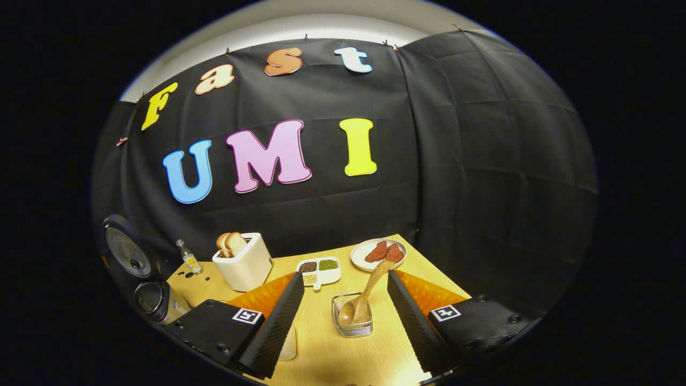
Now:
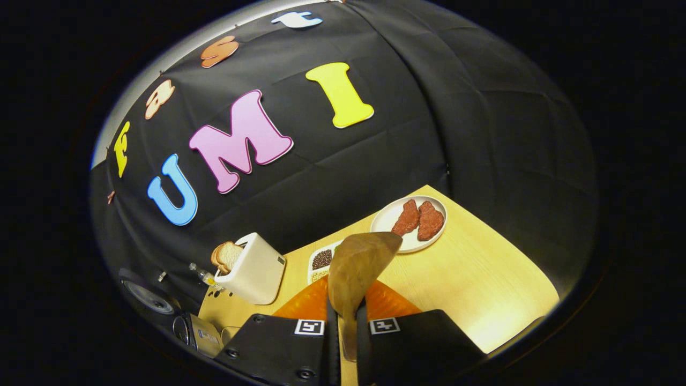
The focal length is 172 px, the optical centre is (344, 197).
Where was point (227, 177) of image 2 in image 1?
[247, 181]
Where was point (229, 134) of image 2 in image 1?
[265, 147]
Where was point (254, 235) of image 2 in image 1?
[258, 234]
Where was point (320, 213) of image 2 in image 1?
[309, 235]
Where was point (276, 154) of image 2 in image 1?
[295, 179]
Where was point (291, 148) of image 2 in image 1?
[308, 178]
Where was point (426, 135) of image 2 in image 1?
[409, 195]
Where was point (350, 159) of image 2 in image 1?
[347, 200]
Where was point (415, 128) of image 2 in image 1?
[402, 188]
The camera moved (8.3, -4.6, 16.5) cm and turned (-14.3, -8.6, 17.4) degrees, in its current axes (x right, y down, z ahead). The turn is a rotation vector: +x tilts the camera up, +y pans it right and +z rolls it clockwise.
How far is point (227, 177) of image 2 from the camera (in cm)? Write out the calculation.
In image 1: (247, 181)
Lens distortion: too large to triangulate
Depth by eye ≈ 51.6 cm
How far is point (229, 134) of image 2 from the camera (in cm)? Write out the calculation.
In image 1: (265, 147)
Lens distortion: too large to triangulate
Depth by eye ≈ 46.4 cm
